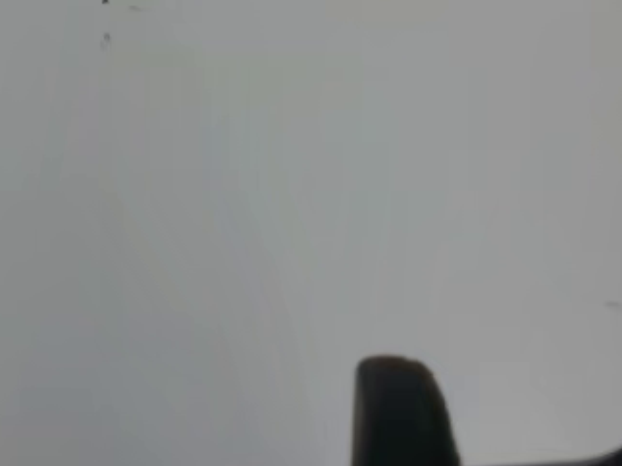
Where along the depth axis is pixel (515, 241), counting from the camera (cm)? About 53.2 cm
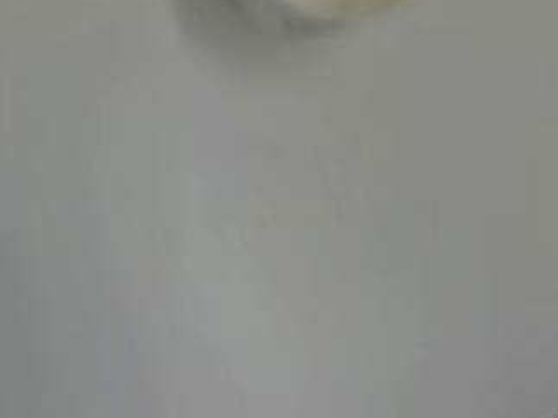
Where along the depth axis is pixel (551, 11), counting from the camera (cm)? About 61.4 cm
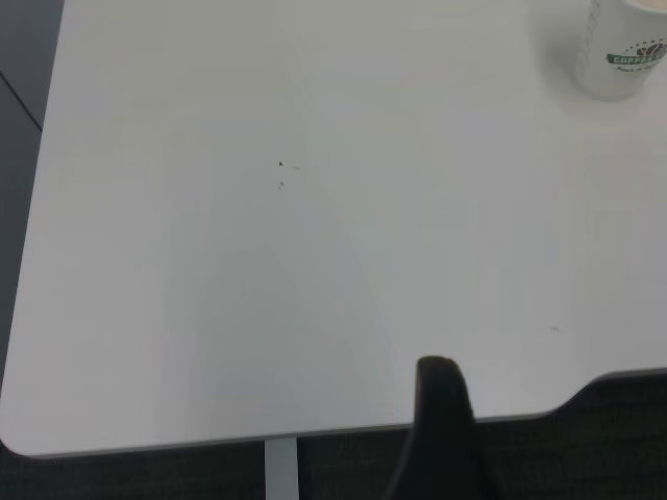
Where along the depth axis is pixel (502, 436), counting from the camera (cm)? About 144.8 cm
